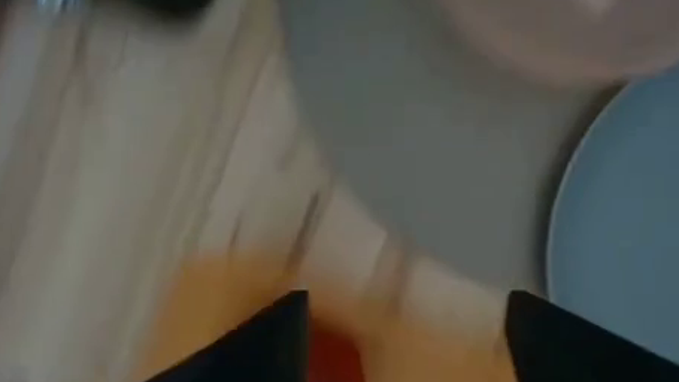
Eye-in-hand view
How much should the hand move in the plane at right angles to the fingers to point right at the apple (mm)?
Needs 33 mm to the left and 113 mm down to point at the apple.
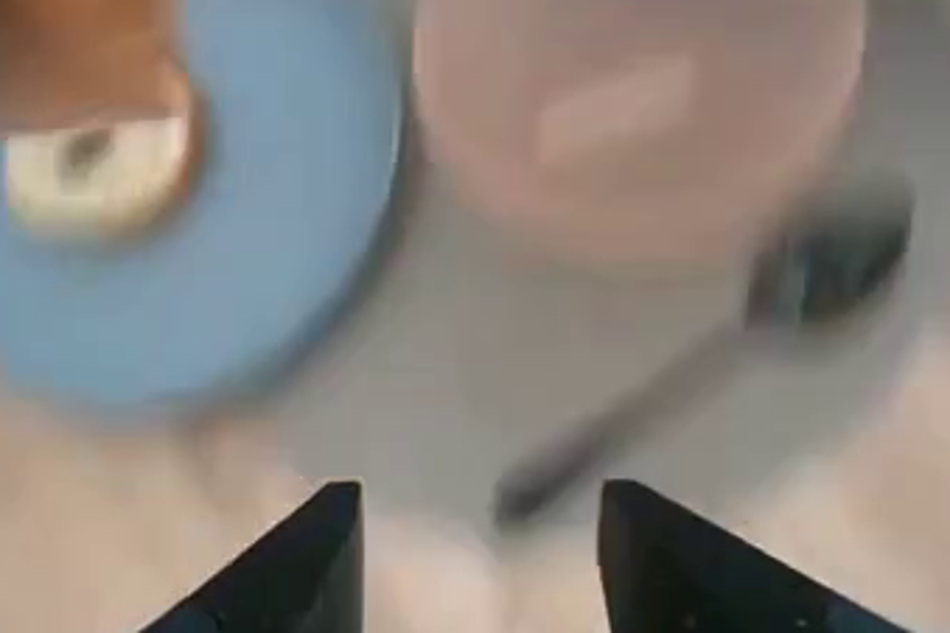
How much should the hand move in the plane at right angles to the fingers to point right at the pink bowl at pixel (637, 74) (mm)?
Needs 85 mm to the right and 33 mm up to point at the pink bowl at pixel (637, 74).
